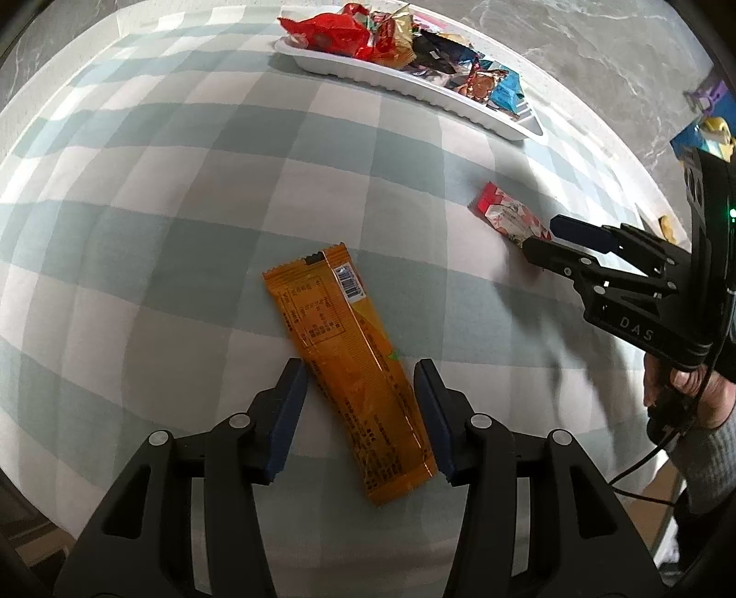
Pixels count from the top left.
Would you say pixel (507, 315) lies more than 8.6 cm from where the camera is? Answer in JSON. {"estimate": true}
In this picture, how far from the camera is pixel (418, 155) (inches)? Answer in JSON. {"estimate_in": 8.7}
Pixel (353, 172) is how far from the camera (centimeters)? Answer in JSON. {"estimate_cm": 19.8}
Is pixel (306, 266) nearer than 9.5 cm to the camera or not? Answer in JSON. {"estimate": false}
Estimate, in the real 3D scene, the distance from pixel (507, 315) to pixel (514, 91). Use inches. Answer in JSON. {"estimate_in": 11.1}
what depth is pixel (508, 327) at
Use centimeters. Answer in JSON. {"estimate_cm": 19.4}
